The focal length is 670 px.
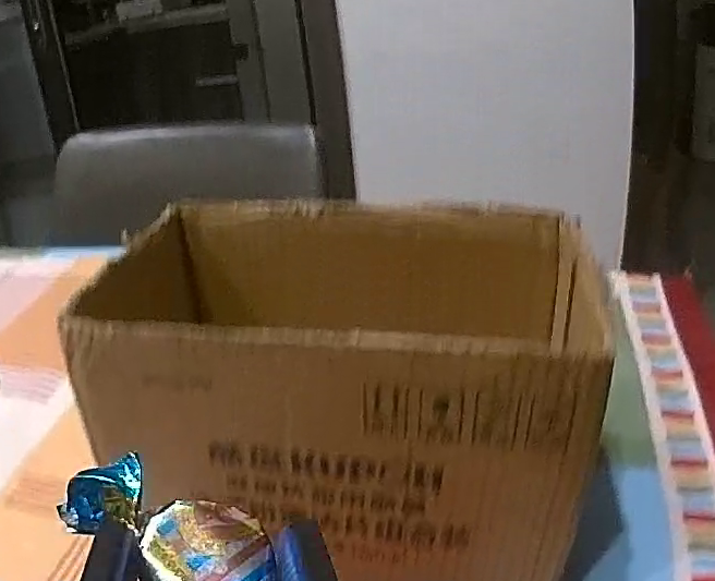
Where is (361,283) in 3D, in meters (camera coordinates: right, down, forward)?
(0.002, -0.004, 0.390)

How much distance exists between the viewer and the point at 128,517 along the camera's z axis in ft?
0.380

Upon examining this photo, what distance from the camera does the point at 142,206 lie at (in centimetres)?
75.7

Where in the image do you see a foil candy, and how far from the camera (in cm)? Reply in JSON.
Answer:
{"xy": [203, 563], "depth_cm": 10.6}

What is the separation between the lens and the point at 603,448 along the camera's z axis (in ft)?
1.322

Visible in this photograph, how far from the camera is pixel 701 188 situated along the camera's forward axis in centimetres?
280.1

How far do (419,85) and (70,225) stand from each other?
78.8cm

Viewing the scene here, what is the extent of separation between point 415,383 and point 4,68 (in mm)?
1715

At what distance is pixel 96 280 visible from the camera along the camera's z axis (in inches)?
11.85

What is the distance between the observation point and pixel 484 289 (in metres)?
0.377

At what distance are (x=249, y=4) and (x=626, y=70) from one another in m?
0.882

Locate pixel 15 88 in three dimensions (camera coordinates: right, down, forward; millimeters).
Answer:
(-878, -563, 1569)

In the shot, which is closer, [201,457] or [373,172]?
[201,457]

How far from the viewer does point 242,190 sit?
72.8cm

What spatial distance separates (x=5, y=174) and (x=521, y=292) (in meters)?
1.752

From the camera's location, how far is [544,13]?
1188 mm

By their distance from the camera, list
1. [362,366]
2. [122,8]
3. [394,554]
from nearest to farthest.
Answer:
[362,366] → [394,554] → [122,8]

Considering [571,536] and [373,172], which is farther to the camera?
[373,172]
